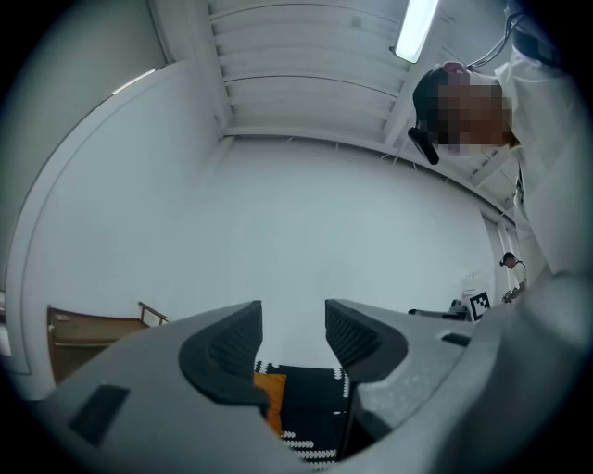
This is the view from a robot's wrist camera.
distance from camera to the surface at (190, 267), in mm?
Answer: 934 mm.
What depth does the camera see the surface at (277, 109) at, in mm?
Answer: 1326 mm.
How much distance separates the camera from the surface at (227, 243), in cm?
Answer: 102.7 cm.
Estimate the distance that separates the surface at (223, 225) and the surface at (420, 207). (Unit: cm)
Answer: 200.2 cm.
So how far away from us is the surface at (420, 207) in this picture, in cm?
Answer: 124.6 cm.
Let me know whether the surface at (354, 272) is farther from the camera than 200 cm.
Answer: No.
